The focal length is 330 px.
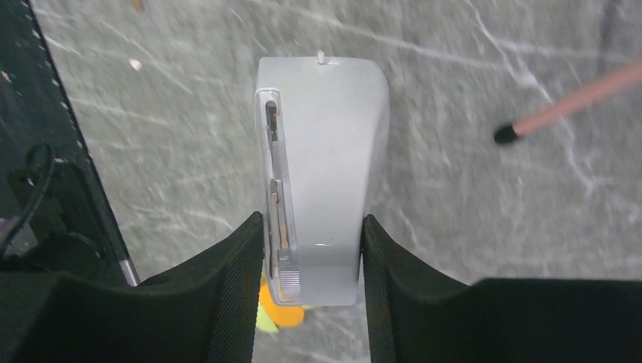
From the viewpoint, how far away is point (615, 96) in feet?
1.021

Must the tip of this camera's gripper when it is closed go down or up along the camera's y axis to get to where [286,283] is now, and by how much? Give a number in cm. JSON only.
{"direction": "down", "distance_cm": 2.5}

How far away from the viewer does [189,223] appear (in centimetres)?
35.3

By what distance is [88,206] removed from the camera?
0.339 metres

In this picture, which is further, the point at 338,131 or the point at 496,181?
the point at 496,181

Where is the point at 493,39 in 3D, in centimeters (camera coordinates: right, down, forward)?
(14.9, -12.6, 29.3)

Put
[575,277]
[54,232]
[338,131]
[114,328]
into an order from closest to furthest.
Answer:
[114,328] < [338,131] < [54,232] < [575,277]

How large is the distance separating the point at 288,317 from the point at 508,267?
0.846 feet

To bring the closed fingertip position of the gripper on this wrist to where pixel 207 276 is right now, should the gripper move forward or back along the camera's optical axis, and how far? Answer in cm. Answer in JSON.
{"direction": "back", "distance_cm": 7.1}

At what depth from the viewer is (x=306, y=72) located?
12.7 centimetres

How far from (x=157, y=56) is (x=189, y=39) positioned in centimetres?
3.4

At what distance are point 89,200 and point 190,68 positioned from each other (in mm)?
178

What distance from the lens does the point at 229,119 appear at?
31.5 cm

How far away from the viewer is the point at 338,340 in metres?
0.415

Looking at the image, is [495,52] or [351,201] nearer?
[351,201]

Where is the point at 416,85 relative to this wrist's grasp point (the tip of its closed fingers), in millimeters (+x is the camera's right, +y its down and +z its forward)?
(90, -107, 157)

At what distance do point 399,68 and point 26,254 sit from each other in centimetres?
38.7

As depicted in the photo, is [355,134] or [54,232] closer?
[355,134]

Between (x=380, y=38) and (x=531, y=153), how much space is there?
0.191 metres

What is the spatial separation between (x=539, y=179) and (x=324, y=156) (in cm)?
30.7

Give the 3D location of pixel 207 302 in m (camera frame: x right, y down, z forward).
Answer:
(-0.027, 0.027, 0.073)

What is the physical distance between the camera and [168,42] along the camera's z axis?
0.290 m

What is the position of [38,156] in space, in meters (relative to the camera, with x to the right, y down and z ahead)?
(-0.286, -0.023, 0.322)

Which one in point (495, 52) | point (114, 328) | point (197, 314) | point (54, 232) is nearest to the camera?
point (114, 328)

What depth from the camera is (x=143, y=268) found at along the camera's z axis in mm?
373

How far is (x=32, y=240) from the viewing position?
349 mm

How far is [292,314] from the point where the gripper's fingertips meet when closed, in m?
0.246
